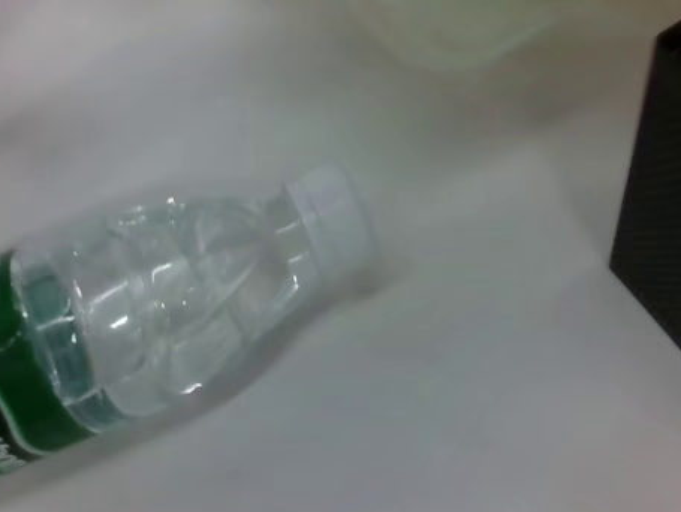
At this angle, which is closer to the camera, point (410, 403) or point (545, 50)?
point (410, 403)

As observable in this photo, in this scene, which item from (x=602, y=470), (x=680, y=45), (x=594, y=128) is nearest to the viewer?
(x=680, y=45)

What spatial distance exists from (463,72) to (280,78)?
0.07 metres

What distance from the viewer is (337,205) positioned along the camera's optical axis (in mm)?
259

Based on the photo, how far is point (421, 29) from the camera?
0.33 metres

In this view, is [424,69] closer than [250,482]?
No

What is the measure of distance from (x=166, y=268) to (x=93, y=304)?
22 millimetres

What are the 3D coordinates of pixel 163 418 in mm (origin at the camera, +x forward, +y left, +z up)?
(284, 56, -51)

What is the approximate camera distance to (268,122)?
0.33 meters

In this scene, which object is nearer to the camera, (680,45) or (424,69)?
(680,45)

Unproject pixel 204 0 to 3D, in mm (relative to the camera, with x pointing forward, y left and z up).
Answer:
(359, 53, 100)

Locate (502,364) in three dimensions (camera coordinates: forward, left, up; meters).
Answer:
(0.272, -0.048, -0.033)

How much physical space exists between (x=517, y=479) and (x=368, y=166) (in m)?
0.12

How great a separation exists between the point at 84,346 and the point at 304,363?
7.0cm

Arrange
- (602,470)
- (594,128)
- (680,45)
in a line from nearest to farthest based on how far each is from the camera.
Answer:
(680,45), (602,470), (594,128)

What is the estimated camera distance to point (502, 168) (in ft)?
0.99

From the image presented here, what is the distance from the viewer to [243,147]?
0.33 m

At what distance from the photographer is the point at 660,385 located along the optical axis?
0.26 metres

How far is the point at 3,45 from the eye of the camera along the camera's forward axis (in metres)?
0.37

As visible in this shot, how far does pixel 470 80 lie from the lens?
31.9cm

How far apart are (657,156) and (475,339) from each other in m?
0.09

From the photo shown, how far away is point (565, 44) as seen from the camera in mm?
316

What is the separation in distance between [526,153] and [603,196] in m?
0.03
